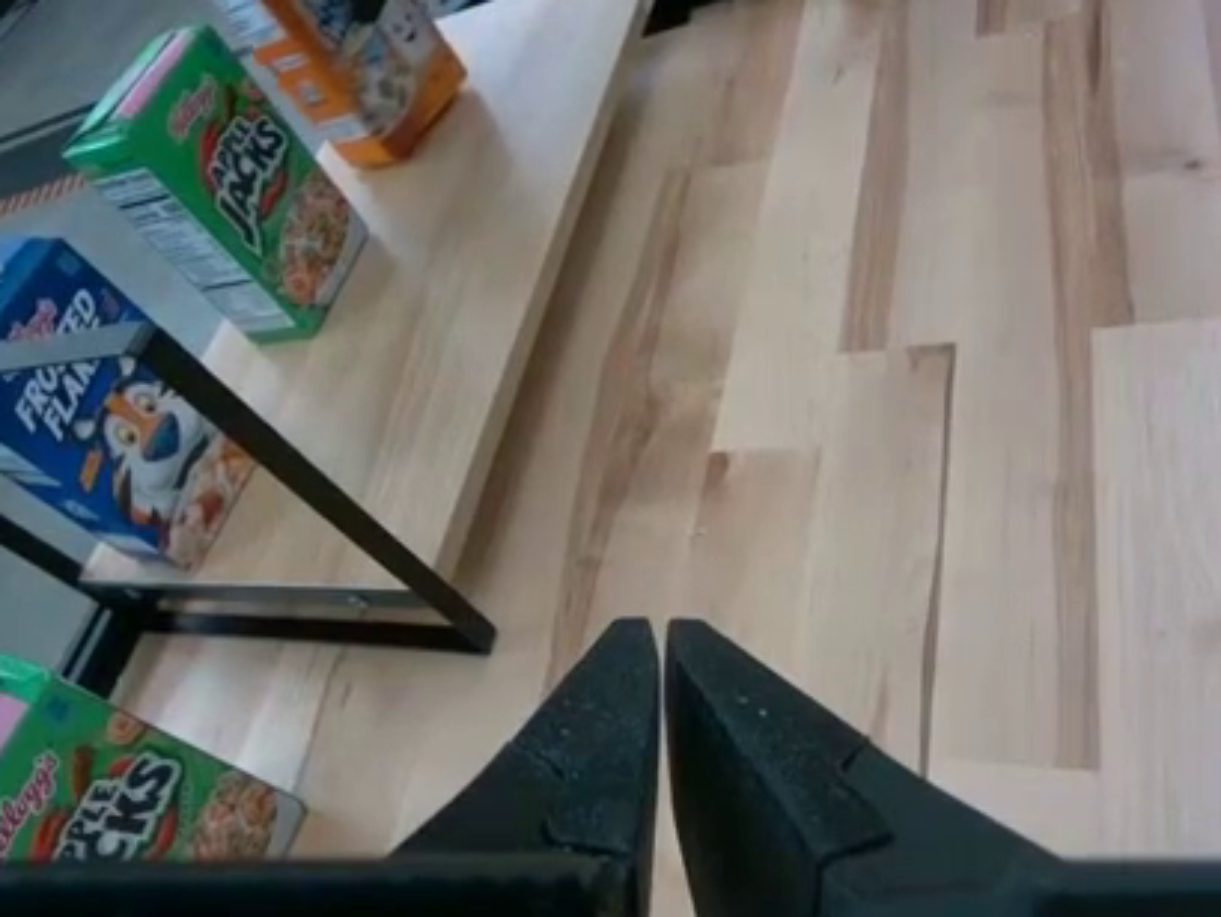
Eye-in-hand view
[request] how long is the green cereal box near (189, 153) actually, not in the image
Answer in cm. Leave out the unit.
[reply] 12.5
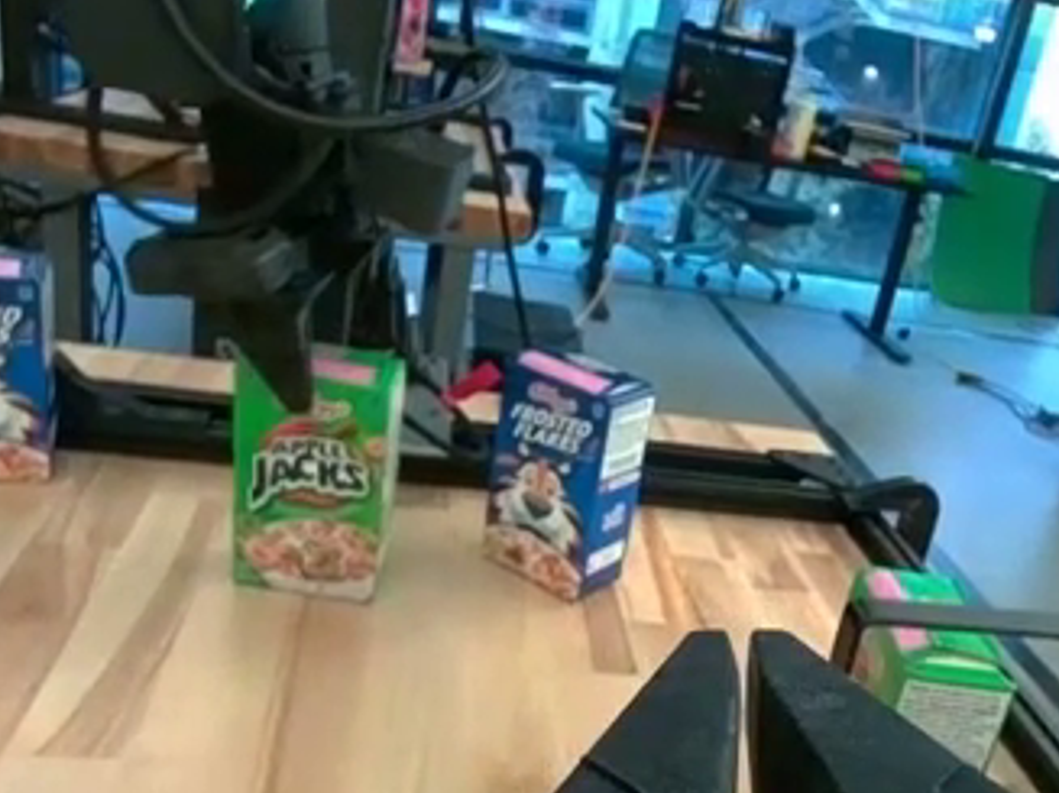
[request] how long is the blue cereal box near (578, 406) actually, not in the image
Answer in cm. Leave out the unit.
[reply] 12.8
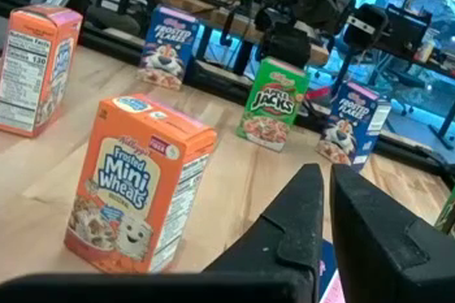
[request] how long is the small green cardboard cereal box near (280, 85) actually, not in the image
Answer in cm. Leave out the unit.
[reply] 12.4
